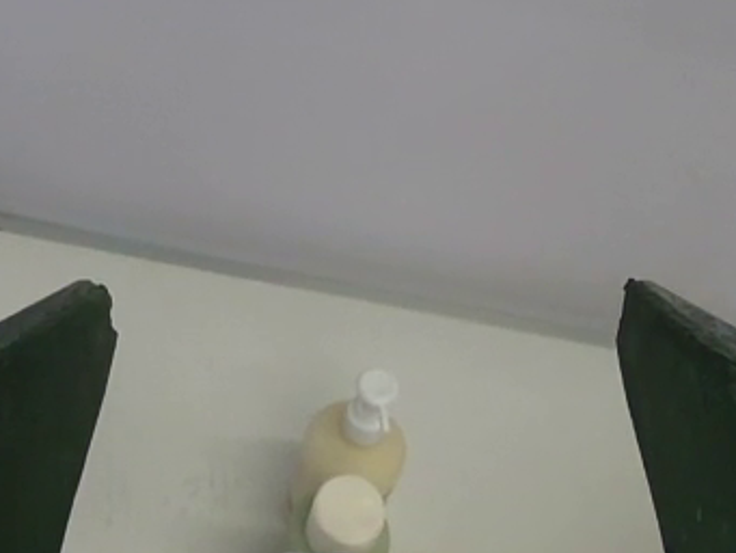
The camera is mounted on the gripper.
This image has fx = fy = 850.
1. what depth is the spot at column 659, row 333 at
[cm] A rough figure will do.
13 cm
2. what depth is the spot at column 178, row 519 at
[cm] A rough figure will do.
69 cm
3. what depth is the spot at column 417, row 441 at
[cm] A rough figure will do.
78 cm
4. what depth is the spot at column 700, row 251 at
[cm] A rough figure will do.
84 cm
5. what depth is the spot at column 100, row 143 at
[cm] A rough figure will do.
79 cm
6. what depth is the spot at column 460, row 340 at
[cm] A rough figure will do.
87 cm
